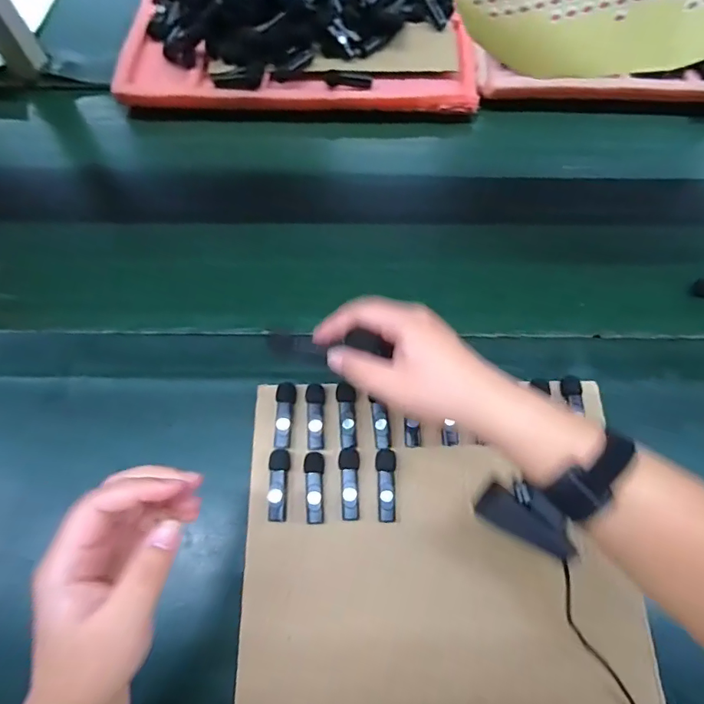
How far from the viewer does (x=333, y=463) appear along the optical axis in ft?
1.422

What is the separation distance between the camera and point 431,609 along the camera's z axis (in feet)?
1.380

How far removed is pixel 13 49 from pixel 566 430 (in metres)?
0.814

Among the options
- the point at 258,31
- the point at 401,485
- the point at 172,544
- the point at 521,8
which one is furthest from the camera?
the point at 258,31

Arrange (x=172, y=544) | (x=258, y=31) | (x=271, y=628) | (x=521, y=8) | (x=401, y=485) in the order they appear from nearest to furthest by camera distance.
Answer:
(x=521, y=8) < (x=172, y=544) < (x=271, y=628) < (x=401, y=485) < (x=258, y=31)

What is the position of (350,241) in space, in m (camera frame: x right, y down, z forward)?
(0.000, -0.144, 0.611)

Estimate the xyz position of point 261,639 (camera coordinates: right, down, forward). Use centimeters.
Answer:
(-7.7, 25.1, 39.2)

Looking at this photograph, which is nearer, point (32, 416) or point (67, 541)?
point (67, 541)

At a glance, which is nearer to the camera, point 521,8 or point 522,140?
point 521,8

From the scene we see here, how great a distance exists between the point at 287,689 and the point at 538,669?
0.703 ft

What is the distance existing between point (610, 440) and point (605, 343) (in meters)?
0.258

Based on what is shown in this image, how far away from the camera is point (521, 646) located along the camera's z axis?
1.269ft

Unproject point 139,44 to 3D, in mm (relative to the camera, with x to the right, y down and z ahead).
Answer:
(-301, -435, 685)

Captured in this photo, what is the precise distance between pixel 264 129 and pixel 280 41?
0.370 ft

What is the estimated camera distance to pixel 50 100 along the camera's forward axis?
0.720m

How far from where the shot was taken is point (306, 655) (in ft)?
1.308

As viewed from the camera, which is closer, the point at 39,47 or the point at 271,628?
the point at 271,628

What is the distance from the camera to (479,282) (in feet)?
1.891

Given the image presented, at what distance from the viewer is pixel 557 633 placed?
37.9 centimetres

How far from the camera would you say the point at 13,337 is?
504mm

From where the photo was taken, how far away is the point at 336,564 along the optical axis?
0.434 meters

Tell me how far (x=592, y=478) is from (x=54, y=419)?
485mm

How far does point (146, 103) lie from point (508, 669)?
77.5 centimetres
